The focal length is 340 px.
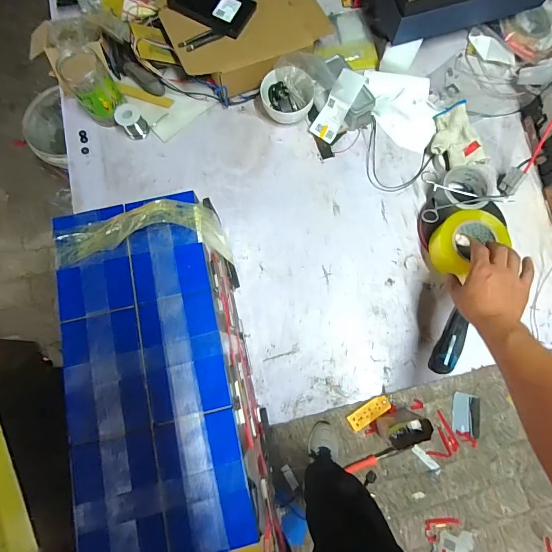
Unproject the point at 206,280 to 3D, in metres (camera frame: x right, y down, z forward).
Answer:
(-0.092, 0.006, 0.458)

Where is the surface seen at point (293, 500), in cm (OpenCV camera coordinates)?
(6.3, 80.1, 120.9)

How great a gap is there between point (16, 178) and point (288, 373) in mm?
1605

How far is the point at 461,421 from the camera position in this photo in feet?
4.167

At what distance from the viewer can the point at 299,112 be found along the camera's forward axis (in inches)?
29.57

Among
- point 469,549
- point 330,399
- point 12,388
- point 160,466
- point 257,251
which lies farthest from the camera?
point 469,549

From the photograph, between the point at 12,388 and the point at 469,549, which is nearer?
the point at 12,388

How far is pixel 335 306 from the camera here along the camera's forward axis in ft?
2.200

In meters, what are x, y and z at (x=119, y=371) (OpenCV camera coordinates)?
(-0.196, 0.121, 0.437)

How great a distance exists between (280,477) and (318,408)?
2.617 ft

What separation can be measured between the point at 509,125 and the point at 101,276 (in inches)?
34.54

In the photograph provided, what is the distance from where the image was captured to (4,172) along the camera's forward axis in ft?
5.089

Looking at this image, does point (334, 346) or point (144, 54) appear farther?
point (144, 54)

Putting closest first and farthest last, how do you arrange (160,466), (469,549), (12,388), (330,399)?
(160,466)
(330,399)
(12,388)
(469,549)

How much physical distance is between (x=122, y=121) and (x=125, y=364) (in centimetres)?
54.8

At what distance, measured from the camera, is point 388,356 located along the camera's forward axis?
64.0 cm

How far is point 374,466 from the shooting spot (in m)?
1.250

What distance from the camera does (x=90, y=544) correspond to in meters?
0.391

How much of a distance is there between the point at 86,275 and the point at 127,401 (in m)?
0.177

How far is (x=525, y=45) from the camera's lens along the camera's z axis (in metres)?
0.777

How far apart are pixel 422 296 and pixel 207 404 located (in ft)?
1.545

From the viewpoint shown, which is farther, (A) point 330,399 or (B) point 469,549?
(B) point 469,549

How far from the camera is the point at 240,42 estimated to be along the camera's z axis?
725mm
